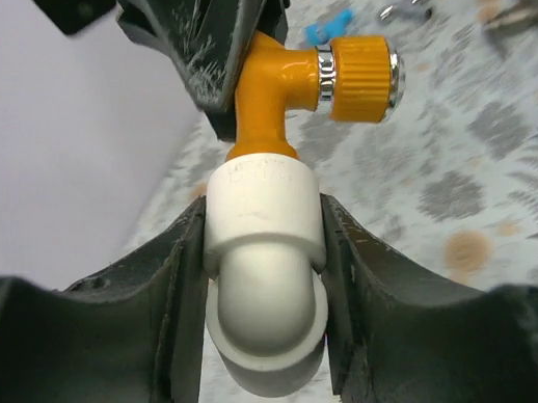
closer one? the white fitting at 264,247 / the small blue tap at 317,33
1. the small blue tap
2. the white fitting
2. the white fitting
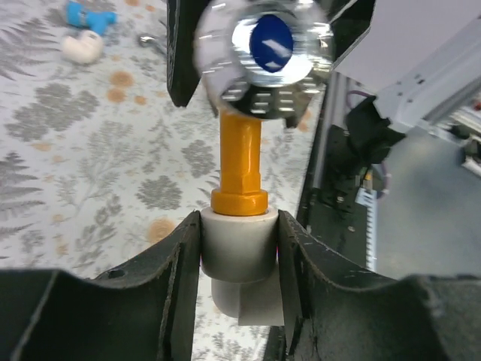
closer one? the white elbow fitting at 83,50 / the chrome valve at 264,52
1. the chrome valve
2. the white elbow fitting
1. the chrome valve
